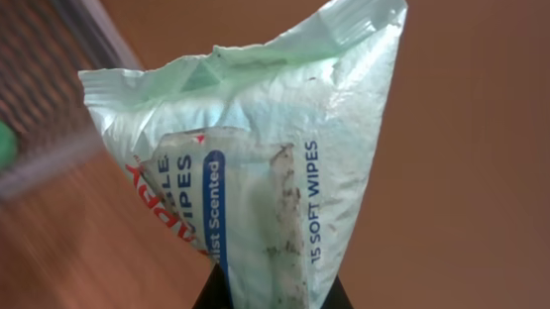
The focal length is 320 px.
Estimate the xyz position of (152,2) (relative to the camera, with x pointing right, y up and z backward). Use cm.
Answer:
(-24.6, 30.5, -63.9)

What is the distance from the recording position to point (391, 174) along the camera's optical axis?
0.576 metres

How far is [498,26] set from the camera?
431 millimetres

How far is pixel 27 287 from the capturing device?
1.389 feet

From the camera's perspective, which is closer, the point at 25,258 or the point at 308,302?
the point at 308,302

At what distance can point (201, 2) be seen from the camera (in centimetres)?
59.3

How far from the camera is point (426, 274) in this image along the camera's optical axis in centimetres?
62.9

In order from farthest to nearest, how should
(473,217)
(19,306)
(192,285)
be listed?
(192,285) > (473,217) > (19,306)

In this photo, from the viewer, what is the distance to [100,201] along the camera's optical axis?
0.539m

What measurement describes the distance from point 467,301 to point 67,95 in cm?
74.6

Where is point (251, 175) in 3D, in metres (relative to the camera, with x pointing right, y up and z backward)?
(-0.005, -0.005, -0.070)

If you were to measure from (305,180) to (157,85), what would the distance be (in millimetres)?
48

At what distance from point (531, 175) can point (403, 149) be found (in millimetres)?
188

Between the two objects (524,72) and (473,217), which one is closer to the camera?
(524,72)

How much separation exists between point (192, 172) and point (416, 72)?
0.500 metres

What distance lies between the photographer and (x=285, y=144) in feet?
0.230

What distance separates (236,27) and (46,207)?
0.426 m

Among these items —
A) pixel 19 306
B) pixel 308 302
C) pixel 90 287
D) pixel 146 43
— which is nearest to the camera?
pixel 308 302

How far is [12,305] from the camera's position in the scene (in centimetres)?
40.6

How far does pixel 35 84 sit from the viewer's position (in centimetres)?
37.6

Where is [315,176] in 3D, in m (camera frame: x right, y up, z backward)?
(0.009, -0.005, -0.069)

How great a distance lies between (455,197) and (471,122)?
0.135 metres

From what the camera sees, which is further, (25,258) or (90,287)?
(90,287)
